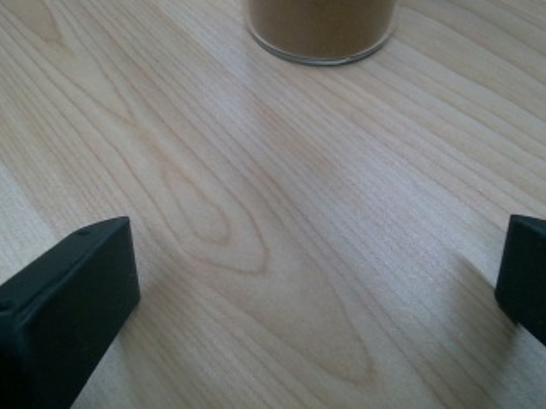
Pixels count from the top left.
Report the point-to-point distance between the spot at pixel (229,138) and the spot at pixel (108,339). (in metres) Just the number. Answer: 0.068
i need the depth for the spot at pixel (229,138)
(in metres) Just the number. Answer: 0.118
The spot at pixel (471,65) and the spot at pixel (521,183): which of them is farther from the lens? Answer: spot at pixel (471,65)
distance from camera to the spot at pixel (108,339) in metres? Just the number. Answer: 0.072
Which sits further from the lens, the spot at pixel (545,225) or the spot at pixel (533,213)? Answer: spot at pixel (533,213)
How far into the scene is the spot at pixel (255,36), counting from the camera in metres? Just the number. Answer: 0.139
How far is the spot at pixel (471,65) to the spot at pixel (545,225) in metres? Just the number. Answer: 0.082
